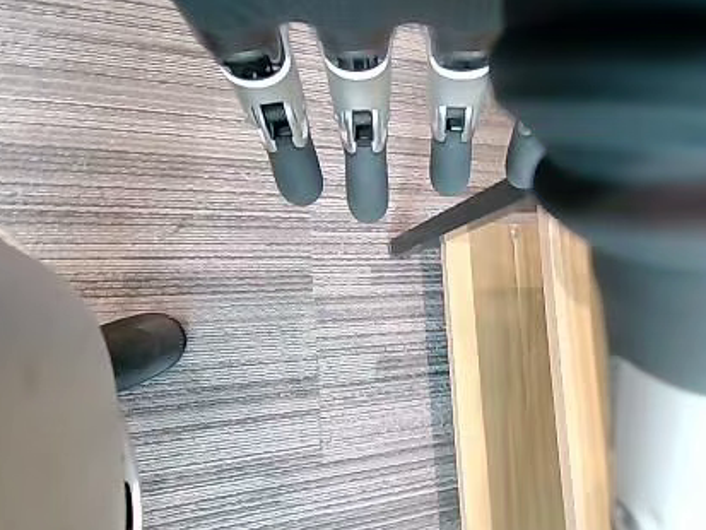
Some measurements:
Taking depth into account, the spot at (265, 11) and the spot at (60, 89) are 53.5 cm apart.
Given the spot at (380, 29) and the spot at (243, 202), the farther one from the lens is the spot at (243, 202).
The vector from the spot at (19, 82) to the spot at (380, 29) has a length of 55.2 cm.
Relative to the camera, the spot at (19, 82) sits at a depth of 51.9 cm.
